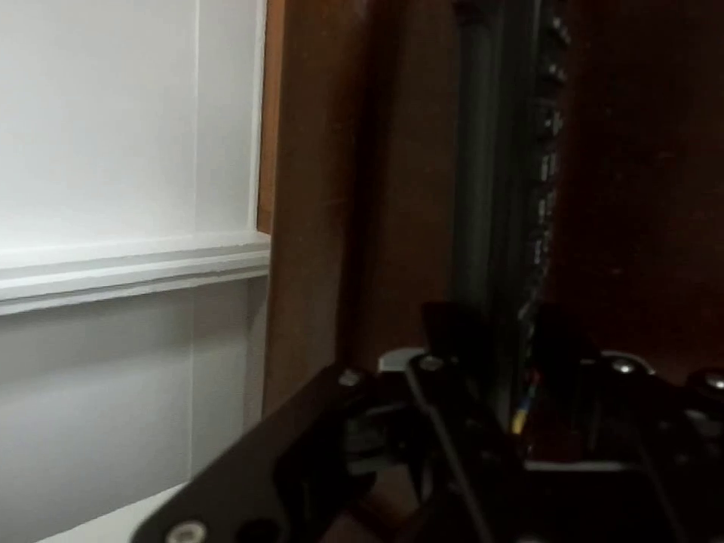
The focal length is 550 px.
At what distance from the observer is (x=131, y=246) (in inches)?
53.20

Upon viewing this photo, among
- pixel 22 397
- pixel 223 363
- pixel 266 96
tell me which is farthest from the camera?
pixel 223 363

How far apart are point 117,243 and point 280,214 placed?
1.217 m

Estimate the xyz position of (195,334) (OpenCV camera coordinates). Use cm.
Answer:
(-47.4, 18.0, 161.0)

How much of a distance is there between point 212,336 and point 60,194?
59.3cm

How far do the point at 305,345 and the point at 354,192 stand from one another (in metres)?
0.076

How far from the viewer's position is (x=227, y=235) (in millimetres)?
1532

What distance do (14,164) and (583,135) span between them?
4.063 ft

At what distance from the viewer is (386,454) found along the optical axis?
12.0cm

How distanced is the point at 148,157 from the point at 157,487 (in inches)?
38.03

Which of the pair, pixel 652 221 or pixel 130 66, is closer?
pixel 652 221

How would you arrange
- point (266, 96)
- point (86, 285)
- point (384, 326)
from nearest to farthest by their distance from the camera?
point (384, 326) < point (86, 285) < point (266, 96)

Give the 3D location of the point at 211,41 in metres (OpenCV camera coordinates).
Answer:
(-0.367, -0.565, 1.379)

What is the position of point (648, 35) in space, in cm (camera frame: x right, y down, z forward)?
(8.2, -6.7, 15.4)

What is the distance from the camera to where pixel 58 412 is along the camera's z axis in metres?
1.402

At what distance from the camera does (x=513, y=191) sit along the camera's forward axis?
138 mm

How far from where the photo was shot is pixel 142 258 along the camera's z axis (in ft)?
4.326

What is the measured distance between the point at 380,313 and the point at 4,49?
1149mm

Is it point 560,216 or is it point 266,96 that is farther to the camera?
point 266,96

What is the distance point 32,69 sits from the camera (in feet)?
3.658

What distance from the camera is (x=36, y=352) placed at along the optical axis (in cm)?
132.7

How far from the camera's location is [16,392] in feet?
4.342

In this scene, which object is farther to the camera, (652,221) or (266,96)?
(266,96)
